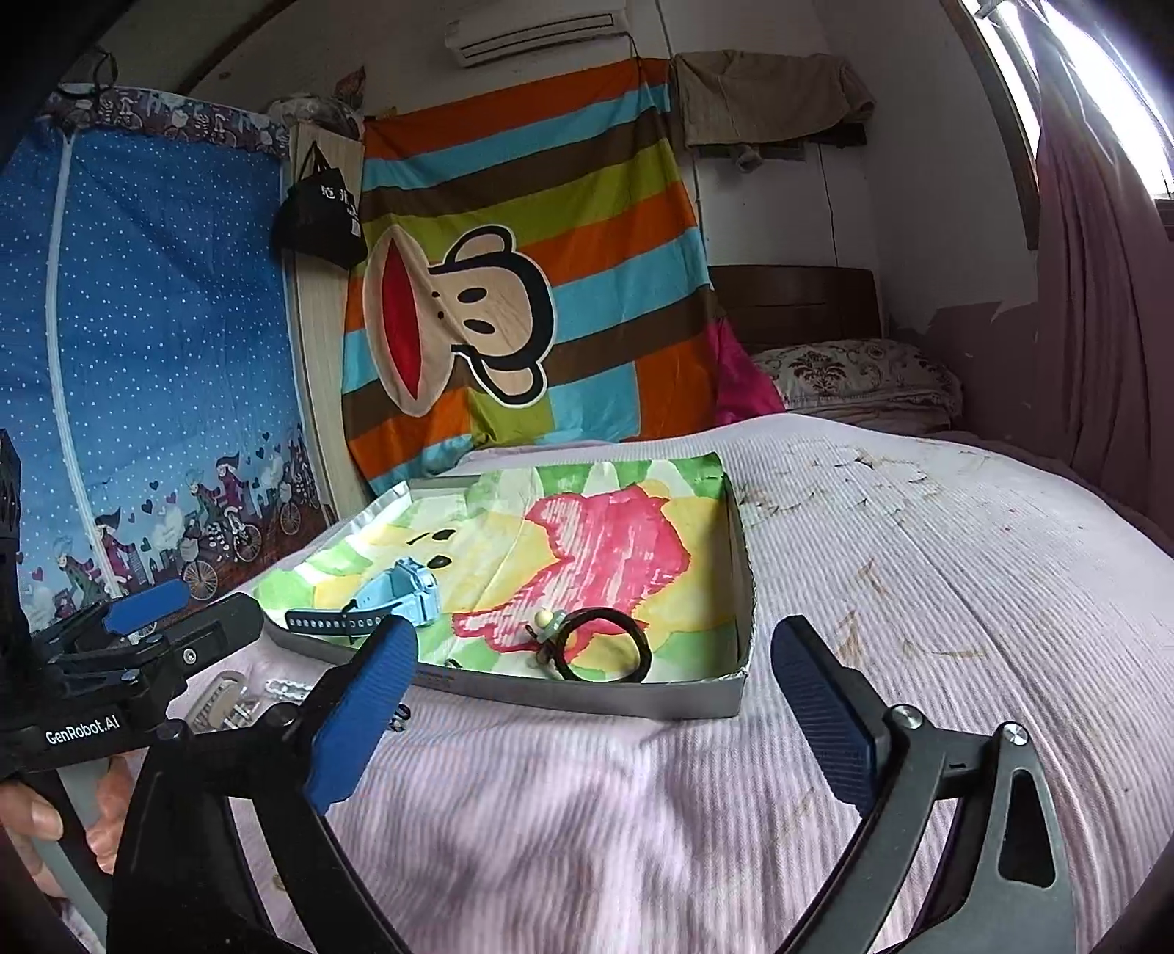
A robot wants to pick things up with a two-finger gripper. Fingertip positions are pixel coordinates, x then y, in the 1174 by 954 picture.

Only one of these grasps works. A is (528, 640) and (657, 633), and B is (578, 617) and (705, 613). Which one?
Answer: A

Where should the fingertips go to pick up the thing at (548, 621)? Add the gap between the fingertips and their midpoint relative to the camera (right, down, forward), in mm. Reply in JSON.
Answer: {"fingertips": [[521, 643], [666, 638]], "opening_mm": 87, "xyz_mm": [1, 87, 258]}

